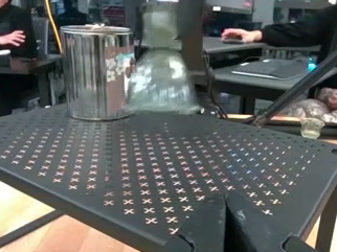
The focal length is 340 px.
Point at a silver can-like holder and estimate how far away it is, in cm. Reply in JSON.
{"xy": [98, 71], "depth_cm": 34.3}
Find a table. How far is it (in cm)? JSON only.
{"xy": [270, 84], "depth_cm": 119.8}
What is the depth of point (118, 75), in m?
0.352
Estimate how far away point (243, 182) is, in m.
0.219
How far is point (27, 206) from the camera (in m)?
0.456
